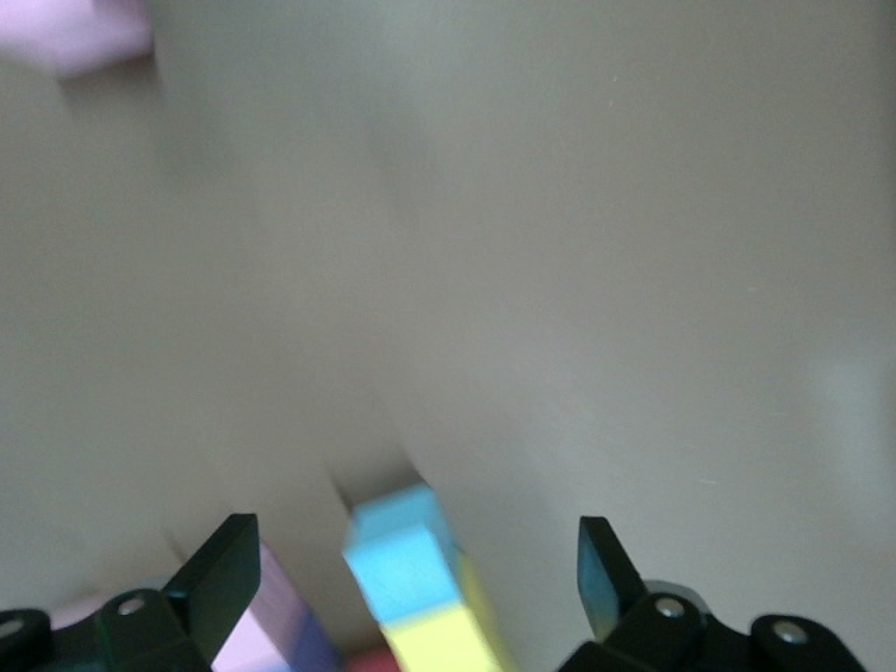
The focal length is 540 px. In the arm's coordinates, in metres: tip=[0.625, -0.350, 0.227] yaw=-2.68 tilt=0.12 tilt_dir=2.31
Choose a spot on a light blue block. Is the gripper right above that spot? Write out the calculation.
Light blue block: at (399, 552)
Going straight down, the gripper lands at: (428, 364)
Error right in the picture ≈ -0.020 m
Error up in the picture ≈ -0.111 m
Picture right, in the arm's axes = (cos(yaw), sin(yaw)) = (cos(-2.68), sin(-2.68)) = (-0.895, -0.445)
Picture up, in the arm's axes = (-sin(yaw), cos(yaw)) = (0.445, -0.895)
Move = error right × picture right + error up × picture up = -0.020 × (-0.895, -0.445) + (-0.111) × (0.445, -0.895) = (-0.031, 0.108) m
New position = tip + move = (0.625, -0.350) + (-0.031, 0.108) = (0.594, -0.242) m
Length of the move = √((-0.031)² + 0.108²) = 0.112 m
Lined up (within 0.02 m)? 0.112 ≥ 0.02, so no
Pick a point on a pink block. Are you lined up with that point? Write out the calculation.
Pink block: at (70, 38)
Going straight down, the gripper lands at: (428, 364)
Error right in the picture ≈ -0.195 m
Error up in the picture ≈ 0.204 m
Picture right, in the arm's axes = (cos(yaw), sin(yaw)) = (cos(-2.68), sin(-2.68)) = (-0.895, -0.445)
Picture up, in the arm's axes = (-sin(yaw), cos(yaw)) = (0.445, -0.895)
Move = error right × picture right + error up × picture up = -0.195 × (-0.895, -0.445) + 0.204 × (0.445, -0.895) = (0.265, -0.096) m
New position = tip + move = (0.625, -0.350) + (0.265, -0.096) = (0.890, -0.446) m
Length of the move = √(0.265² + (-0.096)²) = 0.282 m
Lined up (within 0.02 m)? 0.282 ≥ 0.02, so no
